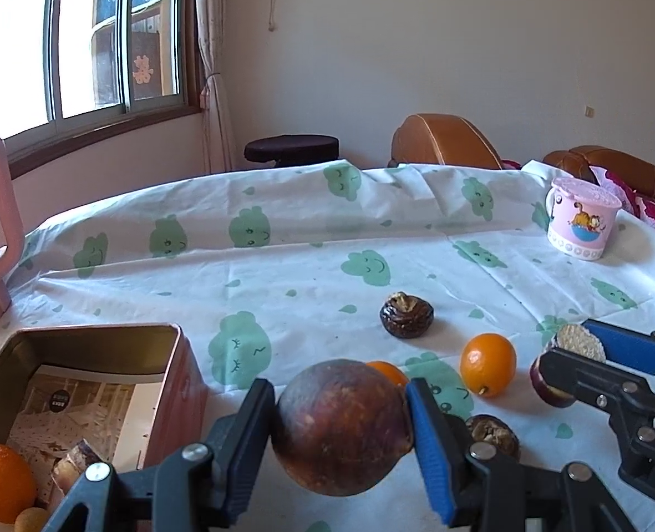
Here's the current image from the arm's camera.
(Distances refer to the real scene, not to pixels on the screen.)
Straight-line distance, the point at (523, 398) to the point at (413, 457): 0.3 feet.
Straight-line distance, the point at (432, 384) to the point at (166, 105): 7.2 feet.
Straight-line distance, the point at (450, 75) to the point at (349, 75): 2.4 feet.
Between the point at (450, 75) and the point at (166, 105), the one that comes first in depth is the point at (166, 105).
